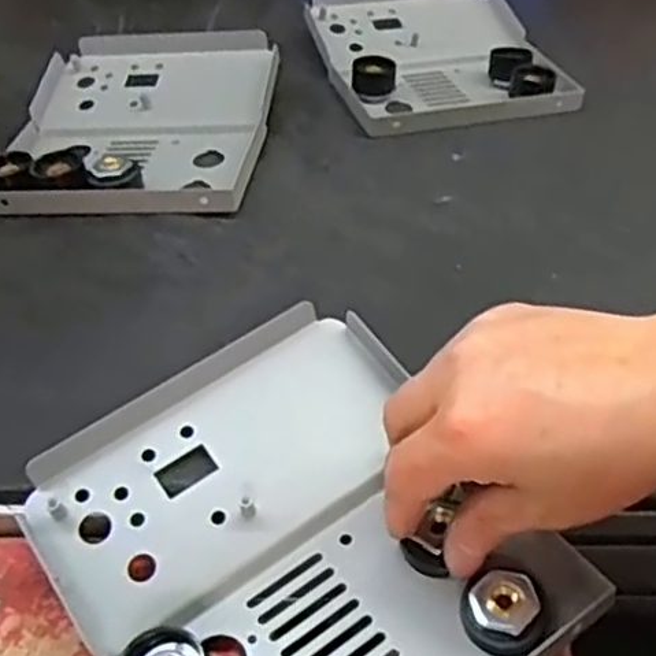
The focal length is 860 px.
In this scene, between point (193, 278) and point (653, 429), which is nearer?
point (653, 429)

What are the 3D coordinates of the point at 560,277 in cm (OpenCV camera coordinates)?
(12.2, -2.7, 44.7)

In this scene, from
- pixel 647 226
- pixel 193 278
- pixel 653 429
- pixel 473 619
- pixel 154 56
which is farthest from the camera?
pixel 154 56

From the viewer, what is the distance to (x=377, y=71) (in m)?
0.590

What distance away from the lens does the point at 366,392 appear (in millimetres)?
362

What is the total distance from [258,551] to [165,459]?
0.054 metres

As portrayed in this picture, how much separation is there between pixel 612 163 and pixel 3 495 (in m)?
0.410

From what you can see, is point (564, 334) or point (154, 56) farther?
point (154, 56)

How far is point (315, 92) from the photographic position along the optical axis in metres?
0.608

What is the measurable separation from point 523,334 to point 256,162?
29.8 cm

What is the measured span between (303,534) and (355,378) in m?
0.071

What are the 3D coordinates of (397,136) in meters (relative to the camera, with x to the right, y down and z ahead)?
(0.046, -0.125, 0.560)

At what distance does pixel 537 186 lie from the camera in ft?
1.703

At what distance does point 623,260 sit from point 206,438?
0.251 m

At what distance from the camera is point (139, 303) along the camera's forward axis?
0.426 m

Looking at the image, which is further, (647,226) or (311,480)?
(647,226)

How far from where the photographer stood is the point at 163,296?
0.428 meters

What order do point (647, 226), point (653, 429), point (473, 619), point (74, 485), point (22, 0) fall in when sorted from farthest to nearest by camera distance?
point (22, 0) > point (647, 226) > point (74, 485) > point (473, 619) > point (653, 429)

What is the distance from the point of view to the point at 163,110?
0.573m

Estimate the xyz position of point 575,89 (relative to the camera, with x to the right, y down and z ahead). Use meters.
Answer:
(0.171, -0.165, 0.591)

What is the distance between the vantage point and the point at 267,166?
1.733 ft

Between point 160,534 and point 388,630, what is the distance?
0.308 ft

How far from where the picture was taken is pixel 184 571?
0.320 m
